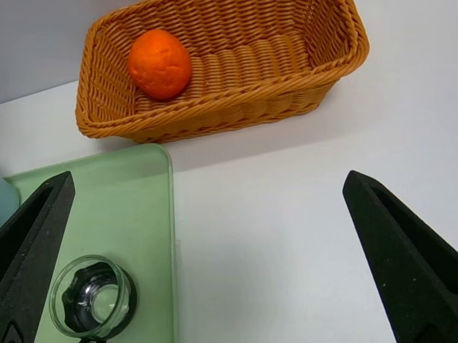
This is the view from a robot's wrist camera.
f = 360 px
If I flick the orange at (158, 56) sideways toward whichever left-or-right border of the image is farthest, does it go right or left? Answer: Right.
After exchanging the two side halves of this picture, would the left half contain the part of the pale green plastic tray at (120, 229)? Answer: No.
If I flick the orange at (158, 56) sideways toward whichever left-or-right border of the image is closest, does it go right or left? Answer: Left.
